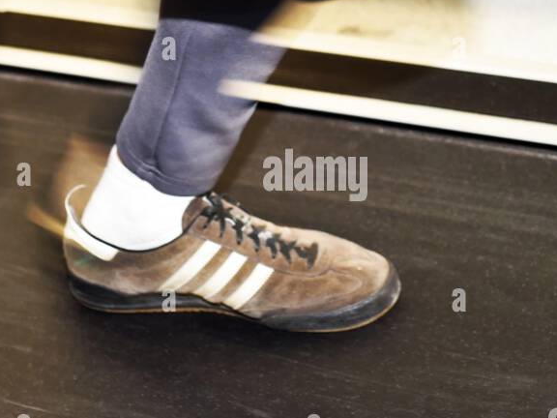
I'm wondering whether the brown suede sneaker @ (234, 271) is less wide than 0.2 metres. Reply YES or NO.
YES
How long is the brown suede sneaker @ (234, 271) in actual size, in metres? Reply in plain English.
I'd say 0.30 metres.
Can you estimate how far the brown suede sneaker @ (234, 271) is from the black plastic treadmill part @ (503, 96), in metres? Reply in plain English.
They're about 0.41 metres apart.
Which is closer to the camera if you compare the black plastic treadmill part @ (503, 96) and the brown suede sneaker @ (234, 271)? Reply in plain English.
Going with the brown suede sneaker.
